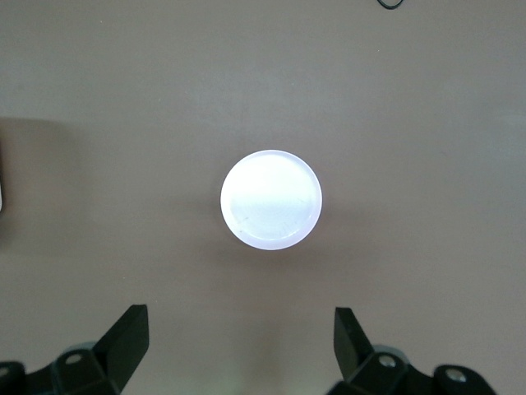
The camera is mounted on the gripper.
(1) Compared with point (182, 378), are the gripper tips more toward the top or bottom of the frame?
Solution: Top
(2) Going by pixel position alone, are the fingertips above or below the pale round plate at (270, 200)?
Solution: Below
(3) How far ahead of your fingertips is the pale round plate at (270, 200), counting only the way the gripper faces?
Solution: 43.8 centimeters
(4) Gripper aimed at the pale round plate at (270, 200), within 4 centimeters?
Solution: Yep
